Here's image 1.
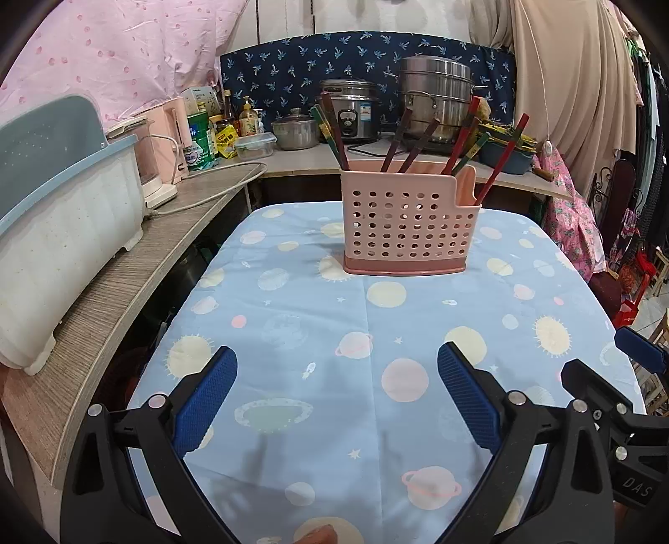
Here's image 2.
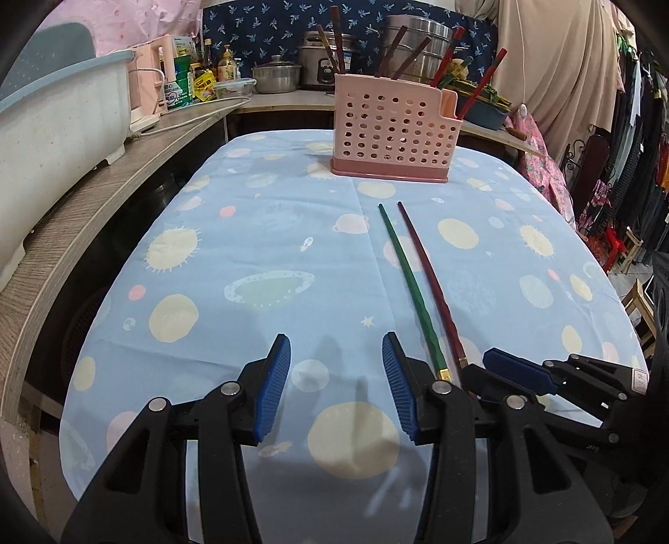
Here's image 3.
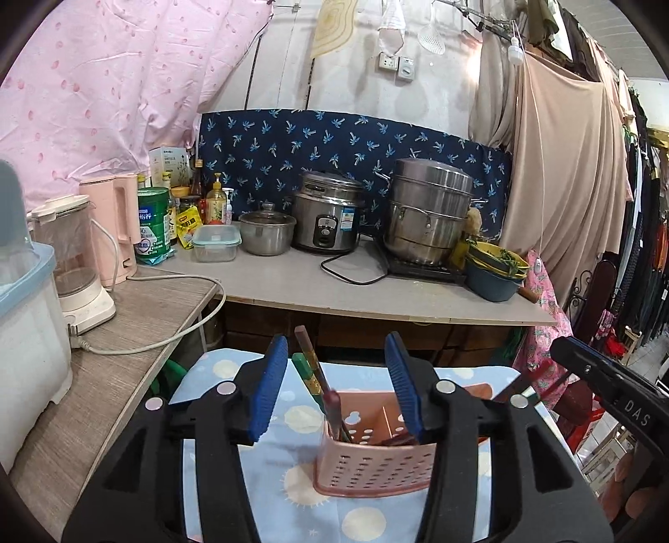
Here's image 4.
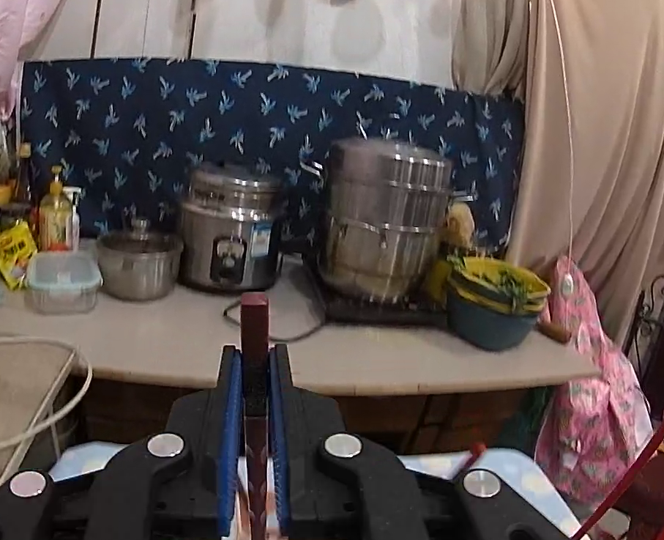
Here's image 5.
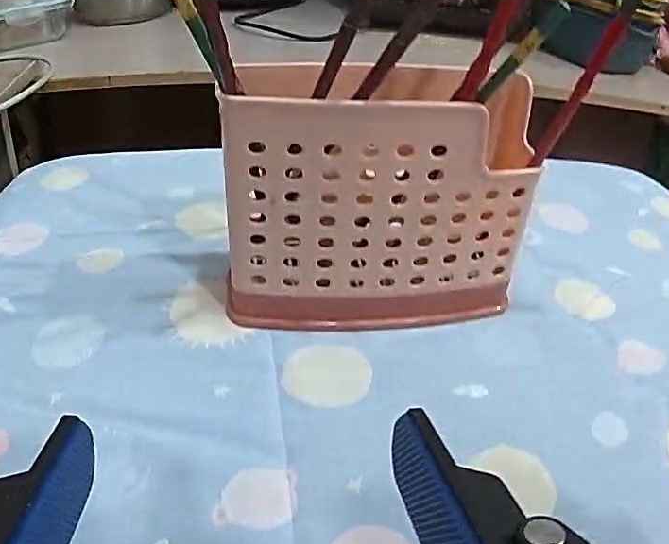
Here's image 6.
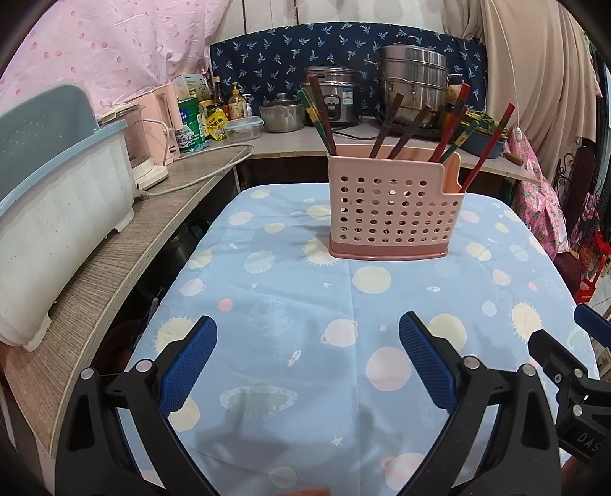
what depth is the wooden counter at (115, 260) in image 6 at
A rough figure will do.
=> The depth is 0.26 m.
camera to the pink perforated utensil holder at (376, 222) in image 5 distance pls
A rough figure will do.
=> It's roughly 0.32 m from the lens.
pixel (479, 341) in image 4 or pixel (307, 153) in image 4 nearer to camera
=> Pixel (479, 341) in image 4 is nearer.
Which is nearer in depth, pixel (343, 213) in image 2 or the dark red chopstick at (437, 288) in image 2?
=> The dark red chopstick at (437, 288) in image 2 is nearer.
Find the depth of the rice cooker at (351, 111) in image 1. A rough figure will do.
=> 0.81 m, roughly.
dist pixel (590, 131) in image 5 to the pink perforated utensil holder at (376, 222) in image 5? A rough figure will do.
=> My estimate is 0.72 m.
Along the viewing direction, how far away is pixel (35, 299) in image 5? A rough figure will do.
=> Estimated at 0.35 m.
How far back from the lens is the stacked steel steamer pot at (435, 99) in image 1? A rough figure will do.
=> Its depth is about 0.67 m.
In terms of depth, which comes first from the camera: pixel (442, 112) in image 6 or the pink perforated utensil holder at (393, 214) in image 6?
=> I'd say the pink perforated utensil holder at (393, 214) in image 6.
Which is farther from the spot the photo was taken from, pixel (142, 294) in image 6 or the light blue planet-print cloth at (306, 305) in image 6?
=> Pixel (142, 294) in image 6 is more distant.
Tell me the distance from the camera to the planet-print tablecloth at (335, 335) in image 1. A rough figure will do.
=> I'd say 0.28 m.
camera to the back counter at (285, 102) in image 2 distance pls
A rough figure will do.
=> About 0.63 m.
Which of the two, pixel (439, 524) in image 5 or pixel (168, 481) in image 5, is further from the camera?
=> Pixel (168, 481) in image 5 is farther.
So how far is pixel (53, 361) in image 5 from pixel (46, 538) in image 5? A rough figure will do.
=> It comes to 0.26 m.
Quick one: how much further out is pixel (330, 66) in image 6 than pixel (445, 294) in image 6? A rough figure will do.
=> By about 0.45 m.
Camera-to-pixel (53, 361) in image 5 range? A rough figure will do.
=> It's about 0.31 m away.
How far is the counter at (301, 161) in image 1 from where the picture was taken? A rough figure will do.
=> Somewhere near 0.73 m.
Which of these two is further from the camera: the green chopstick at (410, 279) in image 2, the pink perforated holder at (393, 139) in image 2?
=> The pink perforated holder lies farther out.
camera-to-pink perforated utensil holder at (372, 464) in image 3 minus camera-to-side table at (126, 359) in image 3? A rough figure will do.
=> That's about -0.09 m.
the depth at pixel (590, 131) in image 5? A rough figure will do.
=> I'd say 0.88 m.
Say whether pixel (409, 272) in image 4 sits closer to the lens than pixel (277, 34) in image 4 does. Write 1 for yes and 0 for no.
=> 1
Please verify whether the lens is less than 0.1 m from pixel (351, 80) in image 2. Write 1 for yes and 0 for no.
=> 0
